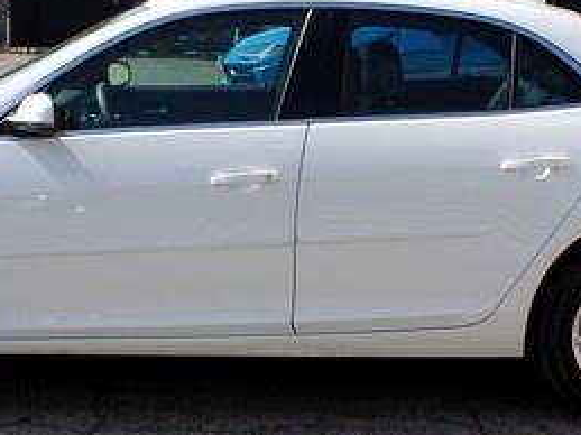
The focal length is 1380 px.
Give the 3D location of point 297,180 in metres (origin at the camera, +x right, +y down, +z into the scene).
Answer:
(0.02, -0.13, 4.99)

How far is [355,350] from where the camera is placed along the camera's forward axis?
5.16 meters

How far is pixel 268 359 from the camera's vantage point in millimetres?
6030

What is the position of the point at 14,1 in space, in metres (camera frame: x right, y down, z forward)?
(-5.67, -4.45, 28.13)

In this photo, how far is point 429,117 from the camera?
511cm

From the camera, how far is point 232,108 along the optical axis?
5.15 meters

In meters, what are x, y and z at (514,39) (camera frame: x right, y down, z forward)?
(0.85, -0.68, 5.24)

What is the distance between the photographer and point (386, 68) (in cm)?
517

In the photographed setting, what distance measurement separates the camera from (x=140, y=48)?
522 centimetres

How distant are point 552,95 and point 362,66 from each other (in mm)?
729

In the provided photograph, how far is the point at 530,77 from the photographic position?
17.1ft

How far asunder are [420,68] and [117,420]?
1.76 metres

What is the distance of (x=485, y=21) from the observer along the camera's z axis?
5246mm

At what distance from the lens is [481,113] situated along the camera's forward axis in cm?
515

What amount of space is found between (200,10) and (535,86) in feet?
4.27

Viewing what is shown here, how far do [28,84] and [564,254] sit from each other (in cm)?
209
